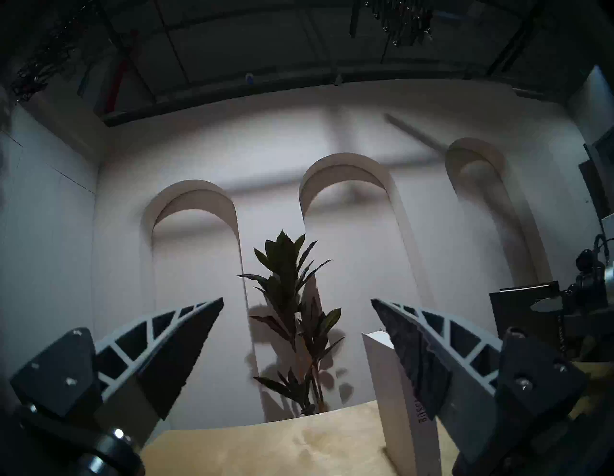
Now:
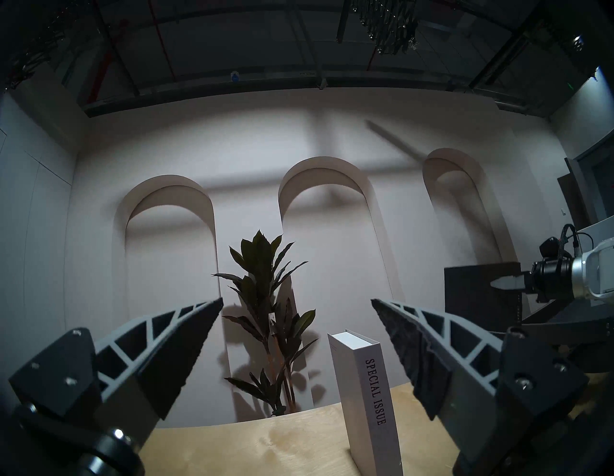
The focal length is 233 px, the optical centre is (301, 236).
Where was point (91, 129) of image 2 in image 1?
[112, 139]
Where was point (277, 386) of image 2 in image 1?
[305, 385]
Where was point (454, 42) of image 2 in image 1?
[466, 30]
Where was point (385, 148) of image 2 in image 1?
[405, 141]
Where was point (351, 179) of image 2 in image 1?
[371, 175]
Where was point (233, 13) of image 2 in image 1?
[242, 16]
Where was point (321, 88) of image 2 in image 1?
[336, 85]
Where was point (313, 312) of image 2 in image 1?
[339, 310]
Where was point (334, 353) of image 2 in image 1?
[369, 352]
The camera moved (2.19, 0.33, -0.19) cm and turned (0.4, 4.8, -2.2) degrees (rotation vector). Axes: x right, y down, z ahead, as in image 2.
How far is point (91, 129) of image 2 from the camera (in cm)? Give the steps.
In image 1: (112, 139)
Lens distortion: too large to triangulate
Depth: about 179.3 cm
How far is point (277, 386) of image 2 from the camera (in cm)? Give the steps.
In image 1: (305, 385)
Lens distortion: too large to triangulate
Depth: about 122.7 cm
